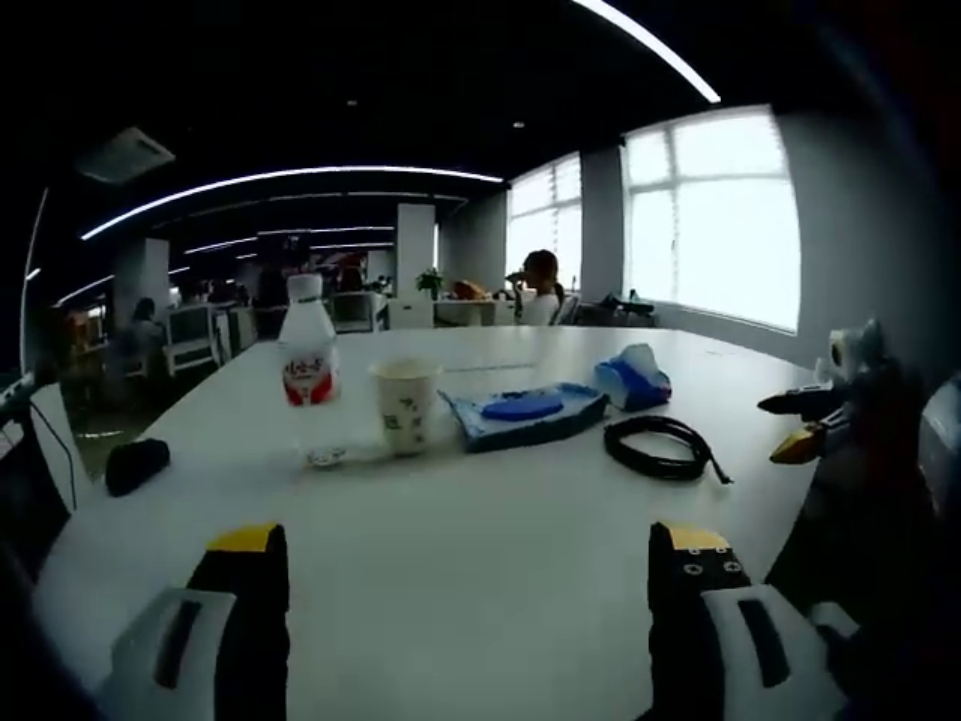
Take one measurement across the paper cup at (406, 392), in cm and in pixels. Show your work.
Physical span ≈ 9.7 cm
Edge pixels: (406, 359), (406, 454)
Span in the image = 454 - 359 = 95 px
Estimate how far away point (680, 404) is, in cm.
45.3
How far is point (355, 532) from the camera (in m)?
0.198
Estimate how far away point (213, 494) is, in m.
0.202
